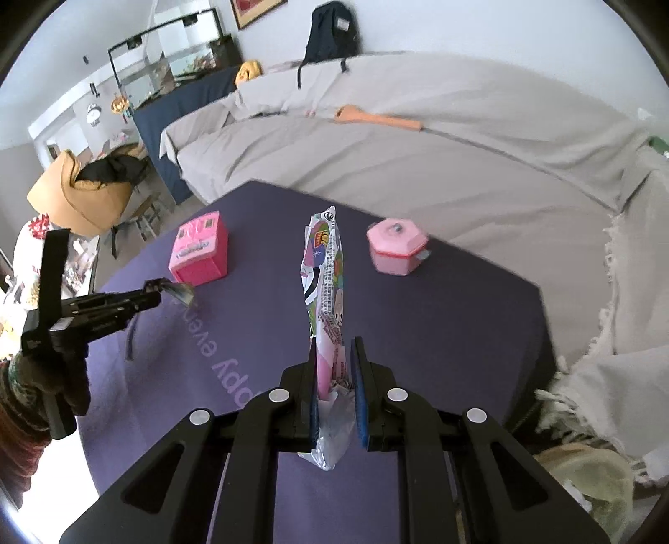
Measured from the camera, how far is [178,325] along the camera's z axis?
0.278 meters

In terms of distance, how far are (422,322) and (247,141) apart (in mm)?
1045

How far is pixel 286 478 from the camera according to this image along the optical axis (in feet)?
0.513

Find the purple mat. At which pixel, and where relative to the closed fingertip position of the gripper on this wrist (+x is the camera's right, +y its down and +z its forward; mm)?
(460, 314), offset (124, -3, 108)

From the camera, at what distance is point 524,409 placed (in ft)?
0.665

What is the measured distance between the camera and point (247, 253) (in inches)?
13.89

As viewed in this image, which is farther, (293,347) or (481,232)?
(481,232)

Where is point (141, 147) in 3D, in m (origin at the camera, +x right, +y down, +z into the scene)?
(-2.548, -1.757, 2.350)

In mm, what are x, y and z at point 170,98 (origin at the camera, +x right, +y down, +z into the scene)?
(-1255, -1390, 1297)

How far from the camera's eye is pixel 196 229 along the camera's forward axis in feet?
1.088

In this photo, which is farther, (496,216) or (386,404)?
(496,216)

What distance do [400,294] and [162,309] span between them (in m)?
0.311

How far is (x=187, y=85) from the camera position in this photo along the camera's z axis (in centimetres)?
132.2

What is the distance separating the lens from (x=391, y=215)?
1.376 ft

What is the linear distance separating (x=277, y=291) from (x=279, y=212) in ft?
0.586

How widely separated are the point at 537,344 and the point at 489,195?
32.0 centimetres

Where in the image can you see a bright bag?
(326, 268)

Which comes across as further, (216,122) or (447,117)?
(216,122)

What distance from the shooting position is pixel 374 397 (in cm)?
7.7
